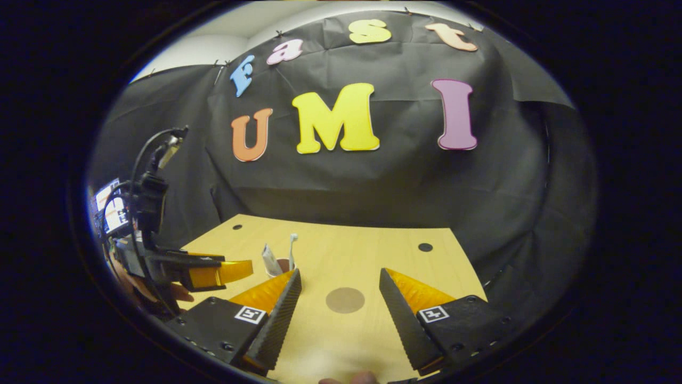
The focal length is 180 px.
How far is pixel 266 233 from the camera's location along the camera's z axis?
628 millimetres

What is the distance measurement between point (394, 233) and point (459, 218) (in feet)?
0.93

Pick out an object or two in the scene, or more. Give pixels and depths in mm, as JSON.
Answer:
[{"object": "coaster", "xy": [344, 300], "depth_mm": 319}, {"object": "cup", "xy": [281, 265], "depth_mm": 342}]

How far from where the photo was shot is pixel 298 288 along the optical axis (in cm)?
13.2

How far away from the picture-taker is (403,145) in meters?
0.55

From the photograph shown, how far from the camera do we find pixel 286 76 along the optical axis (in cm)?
59.6

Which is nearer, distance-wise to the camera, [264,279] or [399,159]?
[264,279]

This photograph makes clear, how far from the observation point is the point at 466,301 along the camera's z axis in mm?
63

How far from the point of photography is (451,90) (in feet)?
1.34

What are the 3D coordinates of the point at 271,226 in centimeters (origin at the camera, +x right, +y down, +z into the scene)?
(-30.8, 14.5, 69.8)

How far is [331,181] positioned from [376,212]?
8.98 inches

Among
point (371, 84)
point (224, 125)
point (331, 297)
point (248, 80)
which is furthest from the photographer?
point (224, 125)

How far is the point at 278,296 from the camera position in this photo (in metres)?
0.10

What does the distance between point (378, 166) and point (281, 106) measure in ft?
1.76

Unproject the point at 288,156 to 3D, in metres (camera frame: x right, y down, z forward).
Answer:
(-0.233, -0.200, 0.705)

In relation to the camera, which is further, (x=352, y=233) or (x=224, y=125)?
(x=224, y=125)

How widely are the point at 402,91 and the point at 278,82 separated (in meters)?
0.58

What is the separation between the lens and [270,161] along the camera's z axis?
2.418 ft
